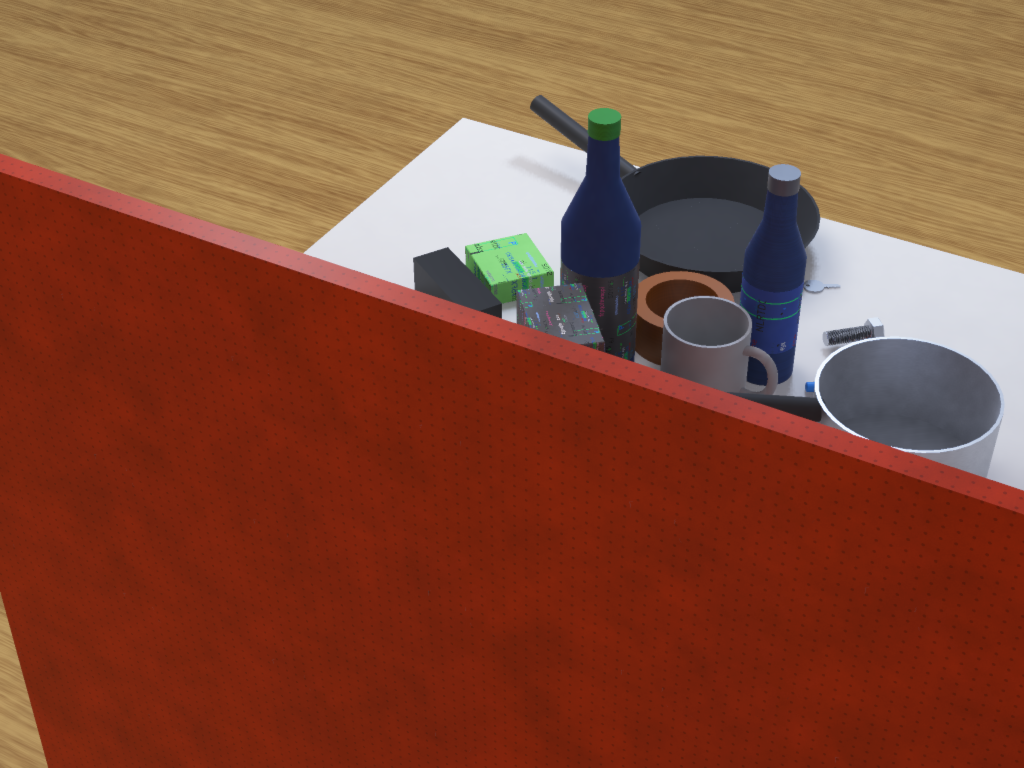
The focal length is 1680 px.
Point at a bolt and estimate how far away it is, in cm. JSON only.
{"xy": [855, 333], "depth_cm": 173.6}
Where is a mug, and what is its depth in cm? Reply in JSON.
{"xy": [712, 330], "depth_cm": 168.4}
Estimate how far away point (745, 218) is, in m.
1.933
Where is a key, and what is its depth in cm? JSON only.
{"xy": [817, 286], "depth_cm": 182.7}
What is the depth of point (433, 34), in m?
3.961
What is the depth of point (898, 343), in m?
1.602
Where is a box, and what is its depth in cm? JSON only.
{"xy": [509, 266], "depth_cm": 181.6}
